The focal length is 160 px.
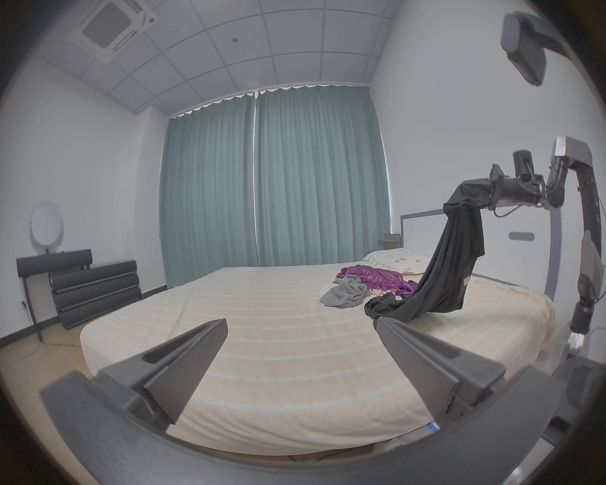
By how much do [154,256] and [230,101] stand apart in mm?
2599

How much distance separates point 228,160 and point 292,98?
4.105 ft

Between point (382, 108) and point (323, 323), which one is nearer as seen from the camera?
point (323, 323)

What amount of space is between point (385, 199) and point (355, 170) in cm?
51.9

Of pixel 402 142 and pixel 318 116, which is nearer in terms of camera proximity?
pixel 402 142

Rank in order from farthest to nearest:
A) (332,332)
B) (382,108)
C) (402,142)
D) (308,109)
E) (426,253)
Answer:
(308,109), (382,108), (402,142), (426,253), (332,332)

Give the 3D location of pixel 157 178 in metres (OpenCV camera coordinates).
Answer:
(-2.263, -1.002, 1.916)

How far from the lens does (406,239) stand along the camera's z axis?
150.3cm

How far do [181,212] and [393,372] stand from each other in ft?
8.839

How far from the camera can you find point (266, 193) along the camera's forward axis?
193.2cm

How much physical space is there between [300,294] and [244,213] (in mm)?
1465

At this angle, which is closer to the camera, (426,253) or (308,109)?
(426,253)

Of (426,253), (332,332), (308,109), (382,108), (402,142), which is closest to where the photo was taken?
(332,332)

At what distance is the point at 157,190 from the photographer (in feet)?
6.361

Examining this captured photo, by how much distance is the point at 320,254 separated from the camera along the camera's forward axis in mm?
1959

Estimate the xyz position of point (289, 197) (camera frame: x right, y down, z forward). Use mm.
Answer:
(-159, -543, 1928)

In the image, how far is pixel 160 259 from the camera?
2.027 m

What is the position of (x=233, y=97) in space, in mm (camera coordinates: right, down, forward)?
(-1051, -2205, 1860)

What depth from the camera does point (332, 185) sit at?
6.231 feet

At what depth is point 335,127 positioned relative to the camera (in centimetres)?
184.9

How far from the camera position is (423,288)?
0.371m

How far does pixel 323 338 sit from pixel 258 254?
164.1 centimetres

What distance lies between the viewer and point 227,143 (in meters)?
1.909
